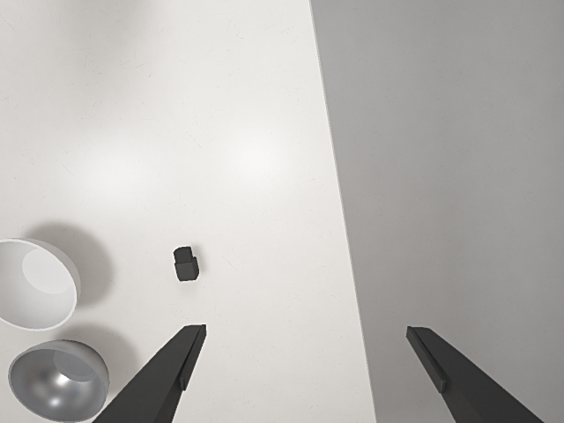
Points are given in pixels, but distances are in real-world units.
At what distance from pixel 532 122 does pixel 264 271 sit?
3.919ft

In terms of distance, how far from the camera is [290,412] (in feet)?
1.474

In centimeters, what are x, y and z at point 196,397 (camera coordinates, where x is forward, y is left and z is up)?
(44.4, 12.3, -26.7)

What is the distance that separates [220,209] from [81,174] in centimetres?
16.1

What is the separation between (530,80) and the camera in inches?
40.65

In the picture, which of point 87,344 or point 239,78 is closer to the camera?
point 239,78

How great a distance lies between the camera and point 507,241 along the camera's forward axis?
120.7cm

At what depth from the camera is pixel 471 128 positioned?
42.62 inches

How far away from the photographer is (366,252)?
123.4cm

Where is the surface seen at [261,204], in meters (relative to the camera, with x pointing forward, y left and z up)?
(0.355, 0.024, 0.008)

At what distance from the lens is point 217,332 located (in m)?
0.409

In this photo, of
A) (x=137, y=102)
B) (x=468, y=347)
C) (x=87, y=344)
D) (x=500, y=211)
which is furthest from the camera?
(x=468, y=347)

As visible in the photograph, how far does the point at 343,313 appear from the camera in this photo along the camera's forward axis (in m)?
0.396

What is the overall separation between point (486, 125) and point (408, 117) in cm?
27.4

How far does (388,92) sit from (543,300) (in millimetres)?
1091

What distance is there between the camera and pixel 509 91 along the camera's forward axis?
3.425 feet

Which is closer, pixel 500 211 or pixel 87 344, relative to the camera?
pixel 87 344
